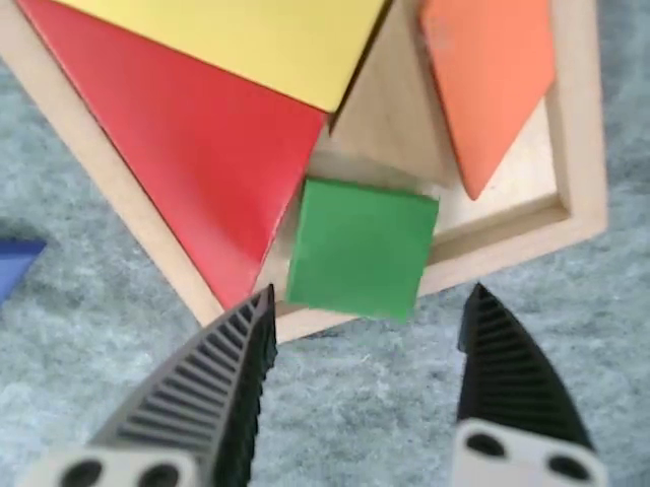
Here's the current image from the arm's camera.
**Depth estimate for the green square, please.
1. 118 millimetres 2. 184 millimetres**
1

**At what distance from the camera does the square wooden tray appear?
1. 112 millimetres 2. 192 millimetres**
1

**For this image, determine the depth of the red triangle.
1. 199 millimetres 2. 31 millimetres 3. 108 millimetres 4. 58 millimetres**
3

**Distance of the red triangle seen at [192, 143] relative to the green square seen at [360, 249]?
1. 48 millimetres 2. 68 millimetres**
1

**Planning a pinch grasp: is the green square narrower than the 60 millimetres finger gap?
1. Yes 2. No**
1

